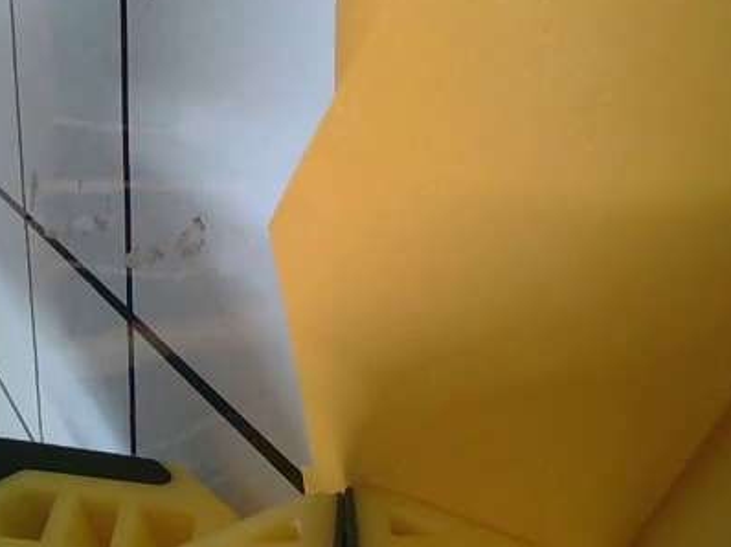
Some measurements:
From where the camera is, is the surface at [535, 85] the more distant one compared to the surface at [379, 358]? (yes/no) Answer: No
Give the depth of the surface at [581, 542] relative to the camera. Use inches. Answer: Somewhere near 3.0 inches.
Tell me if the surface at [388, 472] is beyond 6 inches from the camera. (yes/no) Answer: No
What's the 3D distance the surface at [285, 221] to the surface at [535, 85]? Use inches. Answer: The distance is about 1.9 inches.
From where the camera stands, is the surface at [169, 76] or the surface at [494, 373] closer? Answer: The surface at [494, 373], it seems.
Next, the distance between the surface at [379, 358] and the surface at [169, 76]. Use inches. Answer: Straight line: 3.0 inches.
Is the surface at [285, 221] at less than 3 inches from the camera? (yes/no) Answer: No
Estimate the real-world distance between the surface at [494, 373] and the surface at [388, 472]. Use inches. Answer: roughly 1.0 inches
